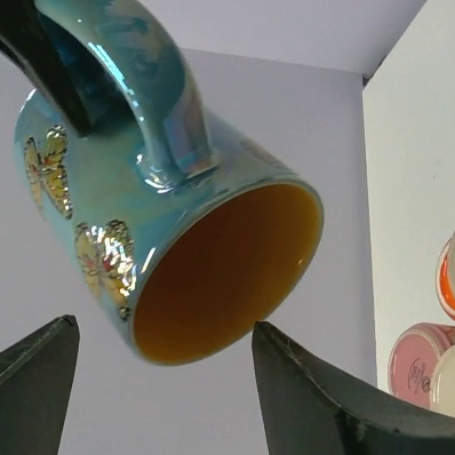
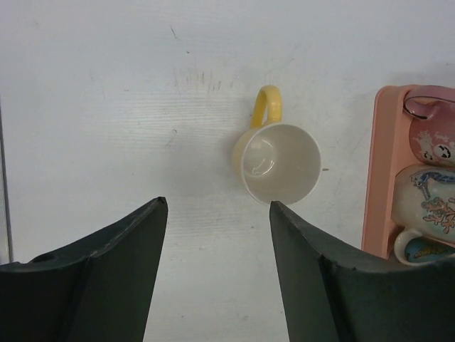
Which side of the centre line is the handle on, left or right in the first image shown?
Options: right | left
left
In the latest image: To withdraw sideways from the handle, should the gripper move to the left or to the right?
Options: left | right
left
